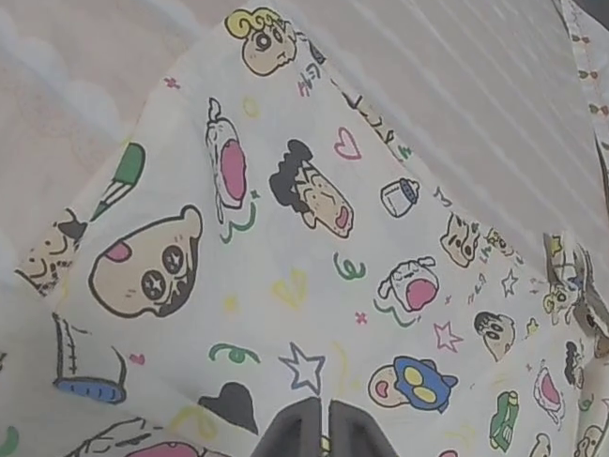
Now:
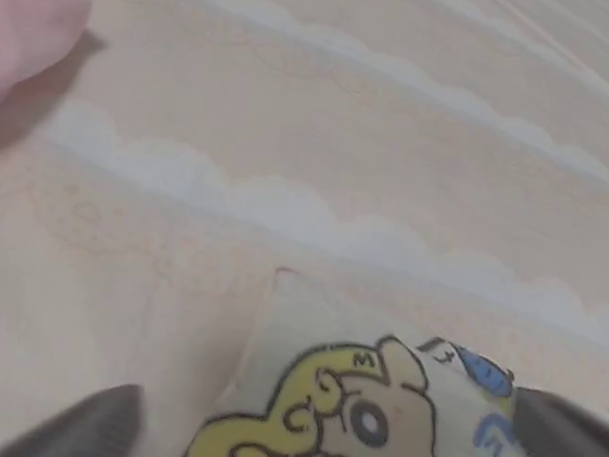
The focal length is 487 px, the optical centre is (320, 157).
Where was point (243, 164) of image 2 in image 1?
out of view
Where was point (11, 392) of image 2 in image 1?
out of view
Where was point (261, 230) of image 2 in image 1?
out of view
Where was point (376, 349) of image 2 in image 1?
[285, 23]
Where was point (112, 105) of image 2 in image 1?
out of view
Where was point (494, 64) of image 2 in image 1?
out of view
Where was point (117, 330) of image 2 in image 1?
out of view
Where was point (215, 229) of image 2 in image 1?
out of view
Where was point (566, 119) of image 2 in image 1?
[391, 19]
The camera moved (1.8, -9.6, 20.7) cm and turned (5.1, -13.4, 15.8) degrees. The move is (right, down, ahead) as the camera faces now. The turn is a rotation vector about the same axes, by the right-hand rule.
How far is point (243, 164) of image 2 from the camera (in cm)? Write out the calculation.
Same point in image 1: out of view, so can't triangulate
Depth: about 12.5 cm
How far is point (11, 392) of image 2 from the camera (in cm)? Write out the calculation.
Same point in image 1: out of view, so can't triangulate
Depth: about 7.4 cm
